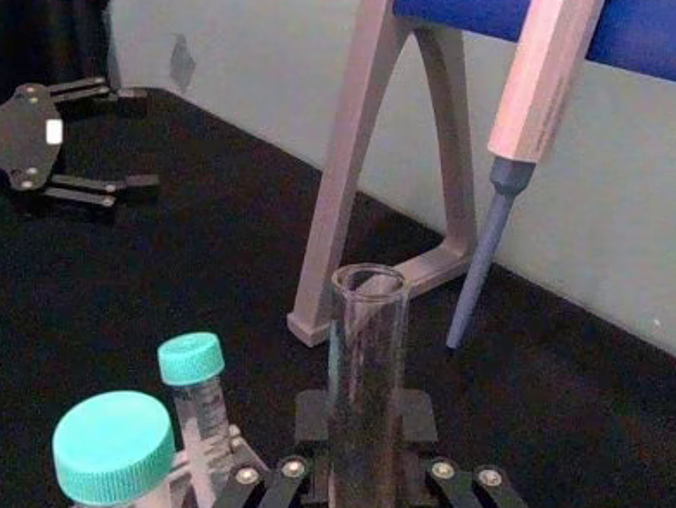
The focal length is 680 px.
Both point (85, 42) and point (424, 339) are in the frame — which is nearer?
point (424, 339)

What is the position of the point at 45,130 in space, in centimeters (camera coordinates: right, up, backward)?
(-16.5, 7.0, -37.8)

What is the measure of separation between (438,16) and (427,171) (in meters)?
0.232

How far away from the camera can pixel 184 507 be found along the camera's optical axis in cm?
25.4

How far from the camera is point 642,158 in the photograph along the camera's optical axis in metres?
0.410

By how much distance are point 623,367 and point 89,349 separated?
1.087ft

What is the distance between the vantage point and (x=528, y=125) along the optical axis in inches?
10.89

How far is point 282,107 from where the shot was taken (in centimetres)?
69.9

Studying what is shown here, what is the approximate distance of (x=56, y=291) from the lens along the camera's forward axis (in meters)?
0.488

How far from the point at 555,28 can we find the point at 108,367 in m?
0.317

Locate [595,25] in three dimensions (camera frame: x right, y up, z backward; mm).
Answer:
(107, 95, -275)

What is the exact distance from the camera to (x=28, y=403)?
391mm

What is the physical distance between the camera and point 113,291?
490 mm

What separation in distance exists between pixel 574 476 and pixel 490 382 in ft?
0.244

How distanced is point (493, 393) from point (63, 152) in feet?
0.931

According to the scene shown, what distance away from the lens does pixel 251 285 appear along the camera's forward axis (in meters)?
0.497

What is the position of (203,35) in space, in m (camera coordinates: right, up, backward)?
(-0.157, 0.256, -0.774)

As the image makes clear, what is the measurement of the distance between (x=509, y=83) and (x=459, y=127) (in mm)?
171

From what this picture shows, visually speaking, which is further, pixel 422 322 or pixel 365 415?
pixel 422 322

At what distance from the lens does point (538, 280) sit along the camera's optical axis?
0.505 m

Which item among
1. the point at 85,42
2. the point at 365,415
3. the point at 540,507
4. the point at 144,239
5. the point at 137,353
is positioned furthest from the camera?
the point at 85,42

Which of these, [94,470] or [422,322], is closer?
[94,470]

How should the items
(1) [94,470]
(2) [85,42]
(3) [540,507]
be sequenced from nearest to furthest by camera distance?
(1) [94,470] → (3) [540,507] → (2) [85,42]
